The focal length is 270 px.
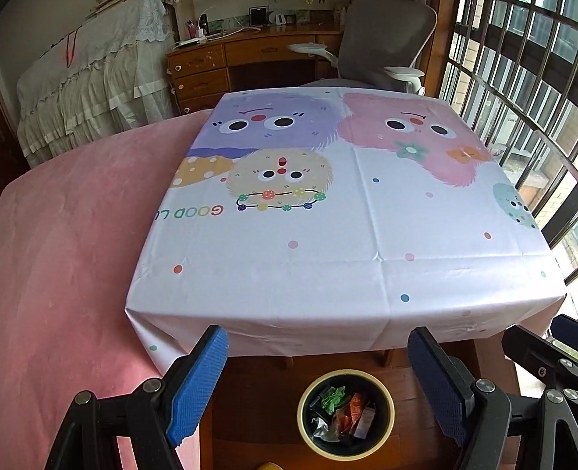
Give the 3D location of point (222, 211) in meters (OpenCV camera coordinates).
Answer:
(-0.101, -0.037, 0.403)

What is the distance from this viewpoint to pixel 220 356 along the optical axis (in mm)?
107

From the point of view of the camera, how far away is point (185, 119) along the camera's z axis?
37.21 inches

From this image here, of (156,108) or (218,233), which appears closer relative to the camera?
(218,233)

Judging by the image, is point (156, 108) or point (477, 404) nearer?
point (477, 404)

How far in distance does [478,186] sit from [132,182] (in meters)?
0.90

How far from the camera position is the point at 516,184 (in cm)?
63.7

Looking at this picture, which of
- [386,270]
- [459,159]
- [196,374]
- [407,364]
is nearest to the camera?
[196,374]

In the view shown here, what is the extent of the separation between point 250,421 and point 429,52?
170.6 centimetres

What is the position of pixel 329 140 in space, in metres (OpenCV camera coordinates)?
(0.076, -0.186, 0.506)

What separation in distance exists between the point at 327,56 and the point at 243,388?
5.176 feet

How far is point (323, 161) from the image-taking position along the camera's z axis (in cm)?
46.3

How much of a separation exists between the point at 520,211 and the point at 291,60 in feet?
4.61

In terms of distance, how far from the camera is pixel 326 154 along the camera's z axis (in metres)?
0.48

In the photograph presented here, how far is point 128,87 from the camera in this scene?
1.28 m

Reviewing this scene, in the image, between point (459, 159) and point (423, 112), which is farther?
point (423, 112)

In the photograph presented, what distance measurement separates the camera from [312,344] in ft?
1.17

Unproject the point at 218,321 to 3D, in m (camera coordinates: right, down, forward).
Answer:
(-0.085, 0.101, 0.304)

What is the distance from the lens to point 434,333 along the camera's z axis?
0.32m

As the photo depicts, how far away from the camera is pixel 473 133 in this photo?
54.5 cm

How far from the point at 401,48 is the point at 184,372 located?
1.33 metres

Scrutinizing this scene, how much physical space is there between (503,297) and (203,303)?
15.54 inches

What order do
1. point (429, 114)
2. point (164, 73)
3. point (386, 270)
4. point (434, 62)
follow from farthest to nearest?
point (164, 73)
point (434, 62)
point (429, 114)
point (386, 270)
